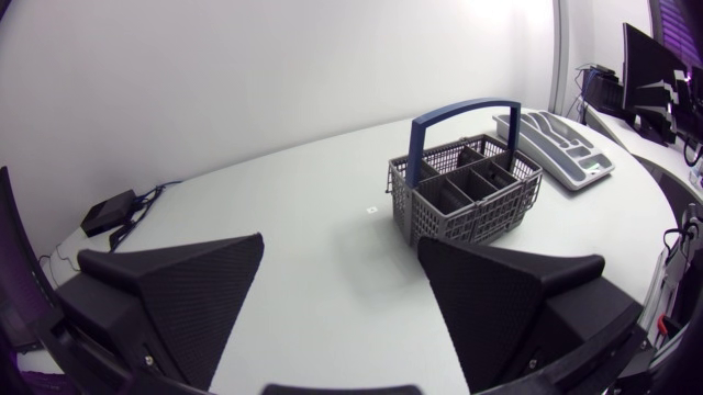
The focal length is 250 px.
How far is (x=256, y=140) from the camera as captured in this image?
72.8 centimetres

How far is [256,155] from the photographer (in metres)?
0.750

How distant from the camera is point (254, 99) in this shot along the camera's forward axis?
66.2 centimetres

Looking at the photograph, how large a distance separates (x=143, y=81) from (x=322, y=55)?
0.545 m

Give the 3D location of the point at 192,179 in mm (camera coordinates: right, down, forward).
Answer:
(-472, 1, 693)

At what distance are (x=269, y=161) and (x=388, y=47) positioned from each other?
19.98 inches

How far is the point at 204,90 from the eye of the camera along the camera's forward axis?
1.967 ft

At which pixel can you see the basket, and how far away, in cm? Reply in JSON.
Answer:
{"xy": [467, 198], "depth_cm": 29.6}

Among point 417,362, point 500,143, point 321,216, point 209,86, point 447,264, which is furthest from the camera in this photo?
point 209,86

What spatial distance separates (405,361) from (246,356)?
20.4cm

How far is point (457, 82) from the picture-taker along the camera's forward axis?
830 millimetres

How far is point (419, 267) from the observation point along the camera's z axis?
34.4 centimetres

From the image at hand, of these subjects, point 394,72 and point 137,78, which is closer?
point 137,78

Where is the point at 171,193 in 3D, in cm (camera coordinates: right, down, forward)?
(-52.2, 4.5, 64.0)

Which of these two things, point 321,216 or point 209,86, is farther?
point 209,86

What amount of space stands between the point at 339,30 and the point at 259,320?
72.1 cm

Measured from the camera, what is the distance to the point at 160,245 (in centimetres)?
45.0

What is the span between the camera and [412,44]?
27.86 inches
